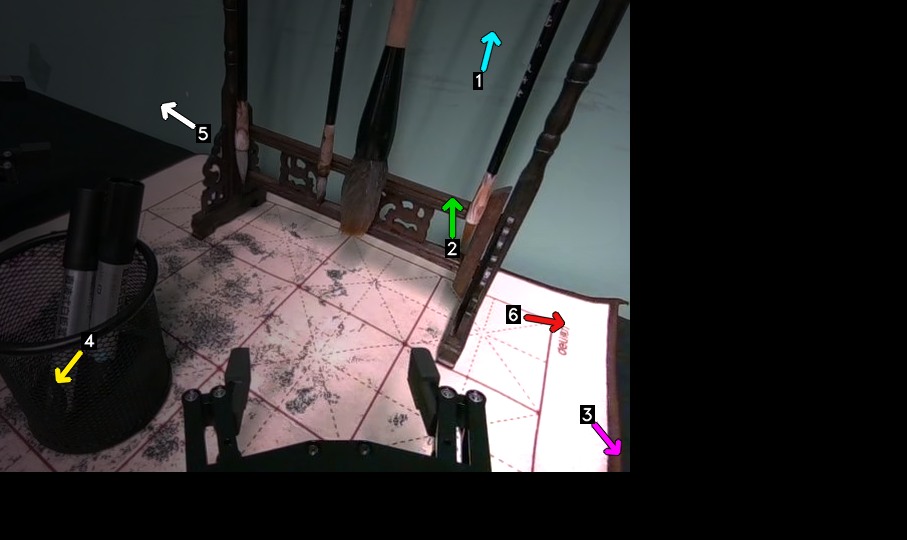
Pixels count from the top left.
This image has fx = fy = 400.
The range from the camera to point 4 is 7.3 inches.
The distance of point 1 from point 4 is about 15.0 inches.
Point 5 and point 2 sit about 16.8 inches from each other.
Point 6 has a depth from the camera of 13.4 inches.
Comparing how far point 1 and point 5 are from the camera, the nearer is point 1.
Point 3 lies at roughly 9.7 inches from the camera.
